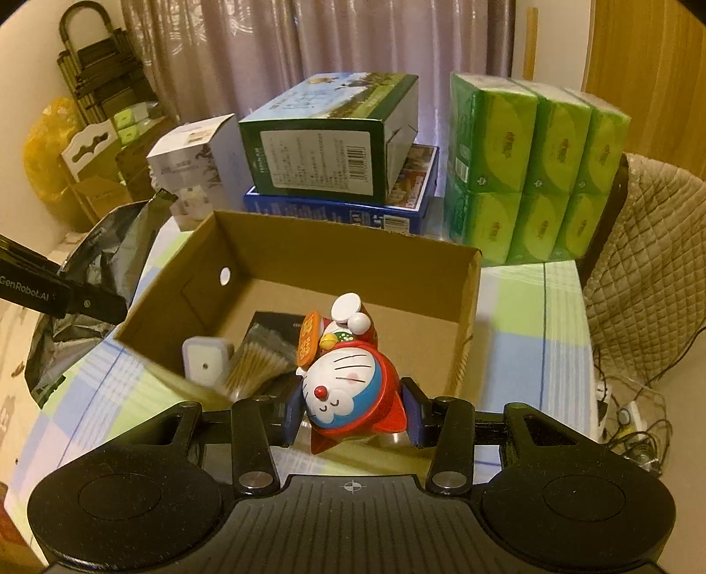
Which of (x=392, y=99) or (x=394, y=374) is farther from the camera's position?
(x=392, y=99)

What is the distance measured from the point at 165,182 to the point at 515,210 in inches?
22.14

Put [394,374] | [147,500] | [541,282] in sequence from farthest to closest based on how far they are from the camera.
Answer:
[541,282] → [394,374] → [147,500]

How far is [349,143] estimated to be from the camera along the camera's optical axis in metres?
0.36

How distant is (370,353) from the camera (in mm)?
125

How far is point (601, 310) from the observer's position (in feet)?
1.72

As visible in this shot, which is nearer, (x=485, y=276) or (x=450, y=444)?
(x=450, y=444)

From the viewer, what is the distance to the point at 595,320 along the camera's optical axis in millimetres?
549

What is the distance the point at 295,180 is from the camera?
0.43 meters

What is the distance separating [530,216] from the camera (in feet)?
1.30

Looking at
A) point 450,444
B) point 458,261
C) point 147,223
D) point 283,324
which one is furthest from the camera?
point 283,324

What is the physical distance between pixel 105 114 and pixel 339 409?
1858 mm

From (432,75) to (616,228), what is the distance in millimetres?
935

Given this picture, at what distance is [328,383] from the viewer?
118 mm

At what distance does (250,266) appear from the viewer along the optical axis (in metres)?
0.46

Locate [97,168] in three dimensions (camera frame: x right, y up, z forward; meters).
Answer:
(-0.970, 0.517, 0.903)

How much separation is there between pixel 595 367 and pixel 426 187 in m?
0.60

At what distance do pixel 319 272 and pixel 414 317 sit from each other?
0.14 meters

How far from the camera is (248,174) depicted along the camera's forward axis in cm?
58.1

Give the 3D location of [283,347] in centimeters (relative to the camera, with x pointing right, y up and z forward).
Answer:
(-6.8, -4.4, 32.9)

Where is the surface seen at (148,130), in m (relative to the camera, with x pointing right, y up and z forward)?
(-0.766, 0.657, 0.947)

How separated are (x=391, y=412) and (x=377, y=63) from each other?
1340 mm

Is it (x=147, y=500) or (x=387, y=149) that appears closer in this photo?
(x=147, y=500)
